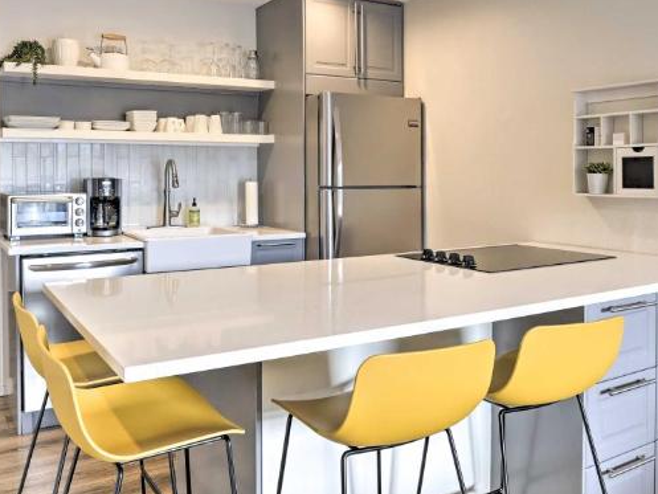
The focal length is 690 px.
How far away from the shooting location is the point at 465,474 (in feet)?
7.94

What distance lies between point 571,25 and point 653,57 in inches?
18.0

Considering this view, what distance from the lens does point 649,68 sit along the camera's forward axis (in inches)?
119

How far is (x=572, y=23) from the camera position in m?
3.31

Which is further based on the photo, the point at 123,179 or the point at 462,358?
the point at 123,179

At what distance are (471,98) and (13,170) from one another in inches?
105

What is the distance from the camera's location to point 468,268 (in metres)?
2.65

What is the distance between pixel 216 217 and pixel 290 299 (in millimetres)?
2542

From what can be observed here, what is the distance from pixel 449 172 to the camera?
163 inches

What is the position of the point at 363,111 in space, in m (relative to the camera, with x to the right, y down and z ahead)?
(0.20, -0.82, 4.13)

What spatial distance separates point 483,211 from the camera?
3909 mm

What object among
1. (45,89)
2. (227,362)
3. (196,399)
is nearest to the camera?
(227,362)

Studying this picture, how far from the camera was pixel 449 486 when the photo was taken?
7.88 feet

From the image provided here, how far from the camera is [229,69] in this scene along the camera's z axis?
4.21m

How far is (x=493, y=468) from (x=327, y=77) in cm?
245

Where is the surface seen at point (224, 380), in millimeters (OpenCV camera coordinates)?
(-315, 390, 2093)

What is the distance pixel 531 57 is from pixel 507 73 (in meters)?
0.17

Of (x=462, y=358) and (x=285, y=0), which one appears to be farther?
(x=285, y=0)

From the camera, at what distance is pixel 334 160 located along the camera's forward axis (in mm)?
4064

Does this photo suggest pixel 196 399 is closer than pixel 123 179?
Yes

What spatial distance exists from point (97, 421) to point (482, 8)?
3.03m

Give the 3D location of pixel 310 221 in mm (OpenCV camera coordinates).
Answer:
(-117, -160, 4138)

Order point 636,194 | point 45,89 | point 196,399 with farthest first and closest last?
1. point 45,89
2. point 636,194
3. point 196,399
